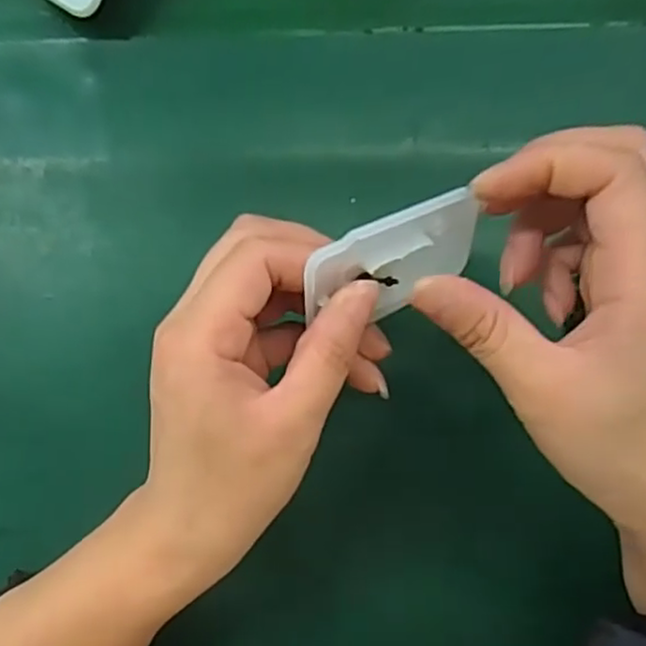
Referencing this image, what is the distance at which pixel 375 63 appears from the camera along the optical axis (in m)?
0.326

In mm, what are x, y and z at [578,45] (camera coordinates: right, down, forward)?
(113, -120, 335)

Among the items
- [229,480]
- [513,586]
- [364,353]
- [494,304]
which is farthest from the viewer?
[513,586]

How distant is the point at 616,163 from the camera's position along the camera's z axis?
0.216 m

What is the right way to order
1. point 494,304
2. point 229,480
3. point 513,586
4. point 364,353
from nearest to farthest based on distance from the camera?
point 229,480, point 494,304, point 364,353, point 513,586

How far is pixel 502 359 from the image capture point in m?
0.226

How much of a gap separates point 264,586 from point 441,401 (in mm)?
122

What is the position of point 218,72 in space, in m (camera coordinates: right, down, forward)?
(-0.048, -0.109, 0.322)

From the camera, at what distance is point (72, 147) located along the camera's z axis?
1.002 ft

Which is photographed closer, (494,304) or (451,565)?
(494,304)

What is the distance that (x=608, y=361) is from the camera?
21.3cm

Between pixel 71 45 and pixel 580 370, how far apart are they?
0.255 meters

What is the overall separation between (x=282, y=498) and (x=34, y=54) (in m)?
0.229

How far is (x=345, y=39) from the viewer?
0.329 m

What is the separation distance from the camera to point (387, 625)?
30.1 centimetres

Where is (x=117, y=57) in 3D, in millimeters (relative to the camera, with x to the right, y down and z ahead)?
(-92, -114, 314)

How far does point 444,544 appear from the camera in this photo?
0.309 m

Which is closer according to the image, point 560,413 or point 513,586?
point 560,413

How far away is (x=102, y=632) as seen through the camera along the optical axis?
0.217m

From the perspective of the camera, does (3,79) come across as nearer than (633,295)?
No

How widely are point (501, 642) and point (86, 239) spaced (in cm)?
26.4

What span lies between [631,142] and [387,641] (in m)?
0.227

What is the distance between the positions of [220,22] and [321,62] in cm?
4.9
